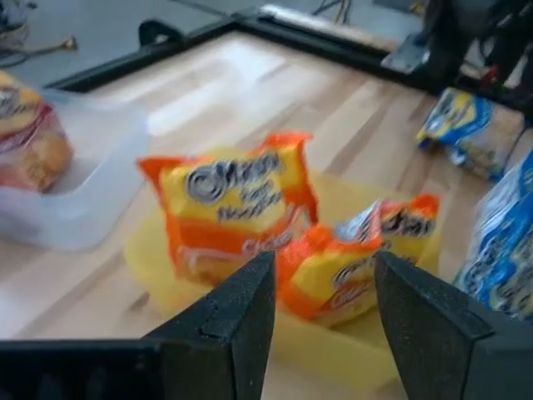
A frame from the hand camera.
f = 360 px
Query: do i go right to grab the blue Maruchan packet at pixel (509,277)? Reply YES or NO.
Result: YES
Query: Which way to the orange packet at pixel (235,195) from the tool tip, left or right?
Result: left
Query: Must the jaws be moved left so they line up with the yellow tray at pixel (341,353)? Reply YES or NO.
Result: NO
Query: In the wrist camera, up or down from the end effector centerline, how far is the blue Maruchan packet at pixel (509,277)?
Result: 3.6 cm down
Query: How far laterally do the gripper fingers have to travel to be aligned with the blue-and-yellow Maruchan packet at pixel (472,126)?
Result: 19.5 cm to the right
Query: How far must the jaws travel forward to reach the level of the orange packet at pixel (235,195)?
Result: around 10.6 cm
Query: How far should the end effector advance along its axis to be level with the blue-and-yellow Maruchan packet at pixel (472,126)?
Result: around 32.5 cm
